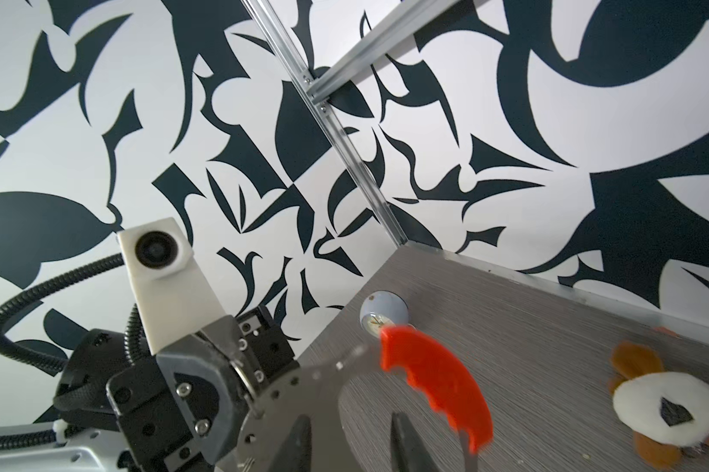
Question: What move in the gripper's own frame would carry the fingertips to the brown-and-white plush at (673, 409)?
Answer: 29.4 cm to the right, 14.3 cm down, 11.3 cm forward

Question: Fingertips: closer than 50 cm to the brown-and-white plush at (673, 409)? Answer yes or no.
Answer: Yes

